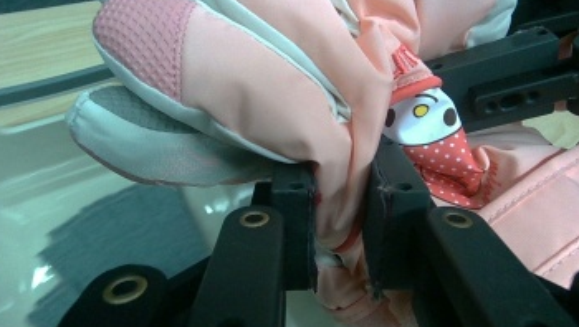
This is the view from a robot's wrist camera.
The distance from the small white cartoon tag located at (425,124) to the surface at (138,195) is 25.2 cm.
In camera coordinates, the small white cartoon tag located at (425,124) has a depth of 8.5 cm.
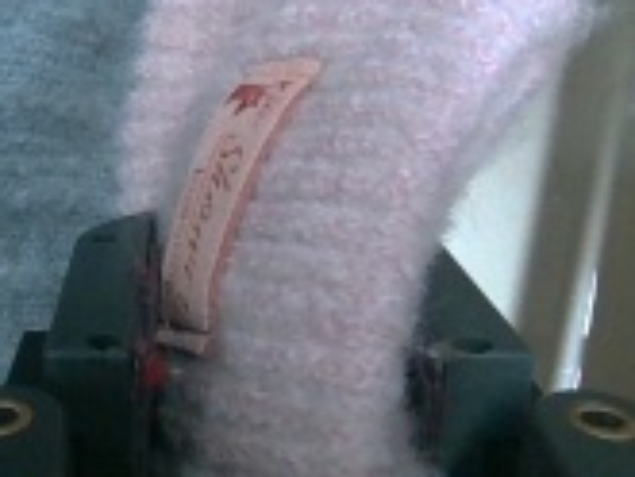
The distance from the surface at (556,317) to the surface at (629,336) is 1.3 cm.
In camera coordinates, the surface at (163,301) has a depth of 9.2 cm.
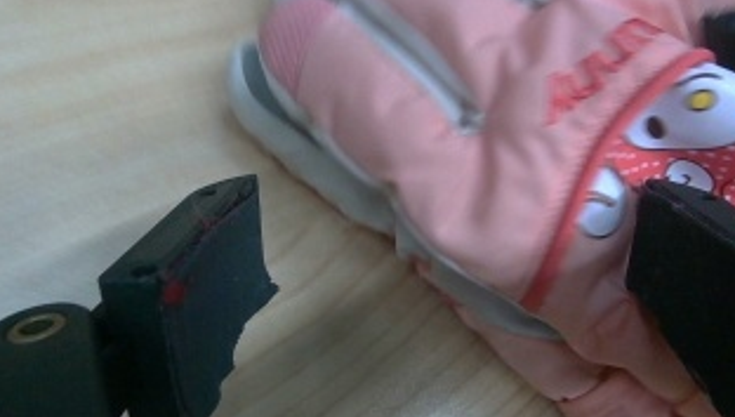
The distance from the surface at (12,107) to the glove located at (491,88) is 11.3 cm.
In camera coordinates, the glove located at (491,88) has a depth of 10.0 cm.
